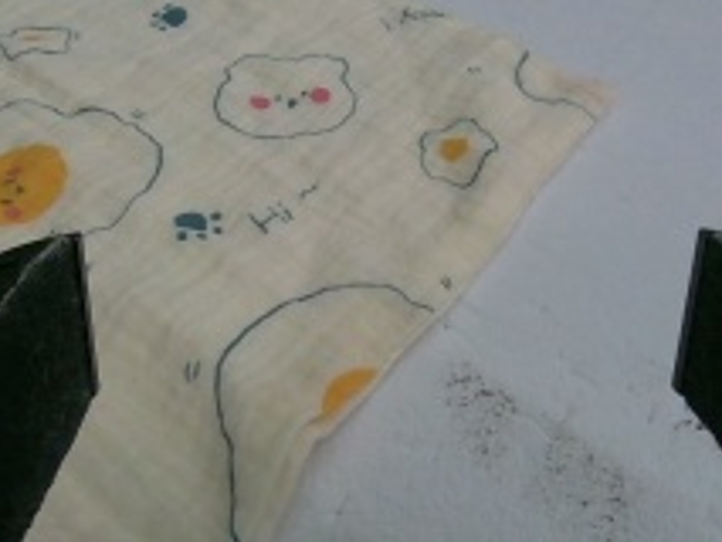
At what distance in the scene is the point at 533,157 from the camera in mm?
248

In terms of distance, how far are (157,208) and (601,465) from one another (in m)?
0.14

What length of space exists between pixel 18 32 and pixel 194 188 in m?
0.12

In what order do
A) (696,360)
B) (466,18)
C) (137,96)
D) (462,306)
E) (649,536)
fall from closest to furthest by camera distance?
1. (696,360)
2. (649,536)
3. (462,306)
4. (137,96)
5. (466,18)

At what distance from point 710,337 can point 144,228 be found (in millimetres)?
163

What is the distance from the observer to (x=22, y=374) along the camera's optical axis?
0.08 m

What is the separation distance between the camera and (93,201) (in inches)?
8.74

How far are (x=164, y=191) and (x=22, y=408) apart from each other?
0.504ft

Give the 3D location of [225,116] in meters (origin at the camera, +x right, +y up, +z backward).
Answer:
(-0.048, 0.054, -0.253)

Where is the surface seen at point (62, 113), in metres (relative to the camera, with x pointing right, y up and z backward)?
(-0.105, 0.056, -0.250)

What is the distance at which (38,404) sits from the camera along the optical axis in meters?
0.09

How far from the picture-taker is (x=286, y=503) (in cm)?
16.4

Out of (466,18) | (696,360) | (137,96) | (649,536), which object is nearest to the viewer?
(696,360)

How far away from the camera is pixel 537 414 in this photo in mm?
184

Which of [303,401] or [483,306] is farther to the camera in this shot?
[483,306]

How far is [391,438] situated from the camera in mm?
176

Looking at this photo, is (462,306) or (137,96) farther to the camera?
(137,96)

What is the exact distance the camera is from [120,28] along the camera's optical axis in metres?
0.29

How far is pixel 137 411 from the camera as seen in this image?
0.18 meters

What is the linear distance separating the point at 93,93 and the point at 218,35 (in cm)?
5.8

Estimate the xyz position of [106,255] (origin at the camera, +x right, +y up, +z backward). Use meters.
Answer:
(-0.073, 0.004, -0.208)

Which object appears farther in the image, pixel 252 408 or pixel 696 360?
pixel 252 408

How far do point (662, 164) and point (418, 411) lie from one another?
5.09 inches
